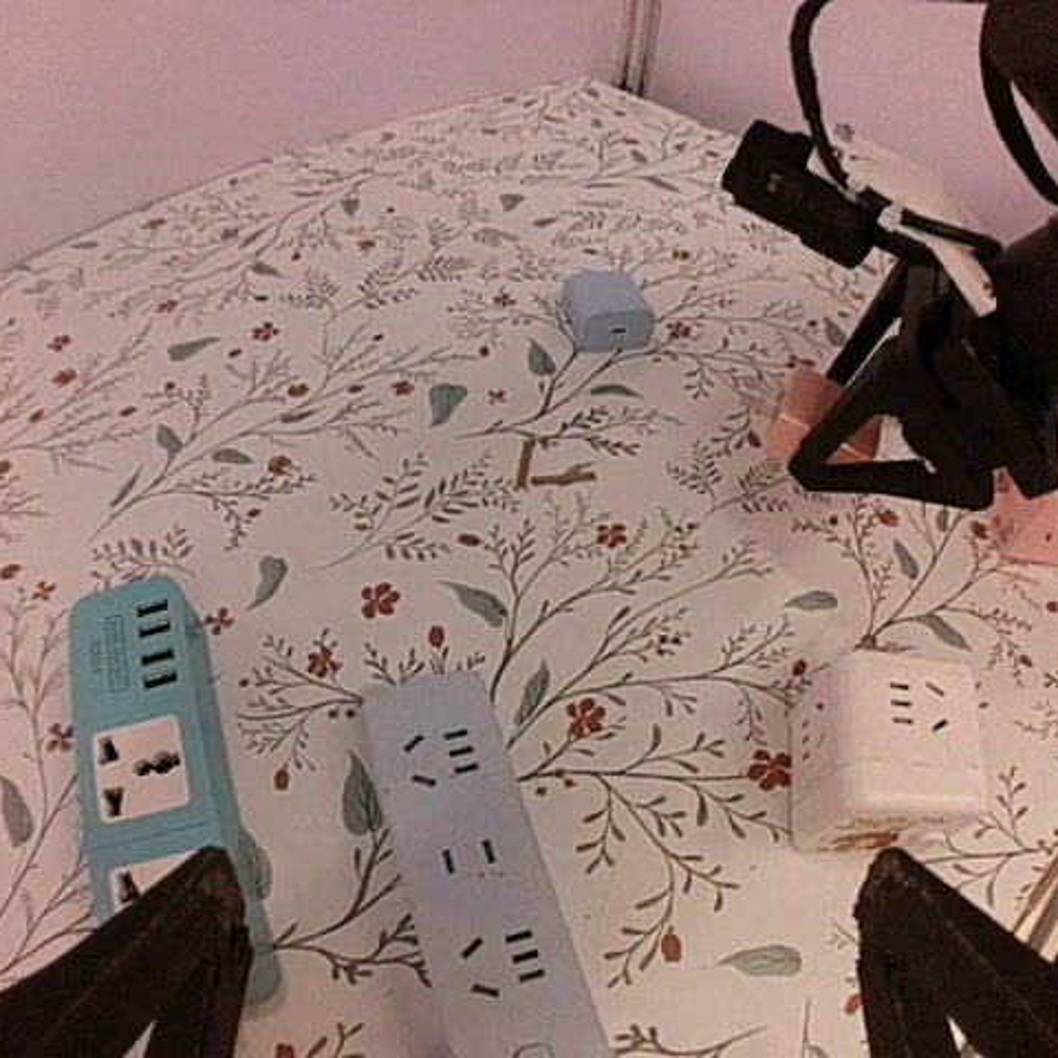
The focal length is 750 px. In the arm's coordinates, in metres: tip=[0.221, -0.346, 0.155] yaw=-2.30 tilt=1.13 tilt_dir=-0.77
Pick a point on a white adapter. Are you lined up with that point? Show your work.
White adapter: pixel (503, 964)
Spot straight below the gripper: (513, 978)
Offset right in the picture ≈ -0.003 m
Offset up in the picture ≈ 0.004 m
Picture right, in the arm's axes = (cos(yaw), sin(yaw)) = (cos(-2.30), sin(-2.30)) = (-0.666, -0.746)
Picture up, in the arm's axes = (-sin(yaw), cos(yaw)) = (0.746, -0.666)
Move = offset right * picture right + offset up * picture up = -0.003 * (-0.666, -0.746) + 0.004 * (0.746, -0.666) = (0.005, 0.000) m
Goal = tip + move = (0.221, -0.346) + (0.005, 0.000) = (0.226, -0.346) m
Length of the move = sqrt(0.005^2 + 0.000^2) = 0.005 m
Lined up (within 0.02 m)? 0.005 < 0.02, so yes
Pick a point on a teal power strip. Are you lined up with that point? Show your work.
Teal power strip: pixel (150, 750)
Spot straight below the gripper: (513, 978)
Offset right in the picture ≈ -0.124 m
Offset up in the picture ≈ 0.062 m
Picture right, in the arm's axes = (cos(yaw), sin(yaw)) = (cos(-2.30), sin(-2.30)) = (-0.666, -0.746)
Picture up, in the arm's axes = (-sin(yaw), cos(yaw)) = (0.746, -0.666)
Move = offset right * picture right + offset up * picture up = -0.124 * (-0.666, -0.746) + 0.062 * (0.746, -0.666) = (0.129, 0.051) m
Goal = tip + move = (0.221, -0.346) + (0.129, 0.051) = (0.350, -0.295) m
Length of the move = sqrt(0.129^2 + 0.051^2) = 0.139 m
Lined up (within 0.02 m)? 0.139 >= 0.02, so no
